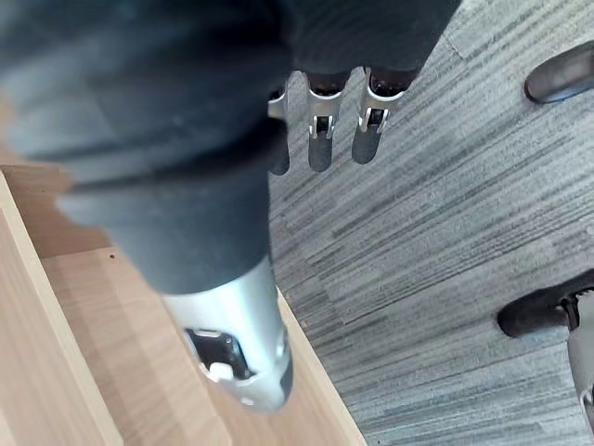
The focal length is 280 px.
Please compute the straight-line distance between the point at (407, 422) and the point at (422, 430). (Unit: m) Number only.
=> 0.033
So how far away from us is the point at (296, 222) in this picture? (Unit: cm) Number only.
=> 71.1
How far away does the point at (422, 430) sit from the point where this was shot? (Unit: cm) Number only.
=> 63.0
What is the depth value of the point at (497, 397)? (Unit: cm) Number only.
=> 55.0
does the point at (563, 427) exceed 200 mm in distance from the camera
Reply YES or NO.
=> YES
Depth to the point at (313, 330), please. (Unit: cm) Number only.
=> 73.3
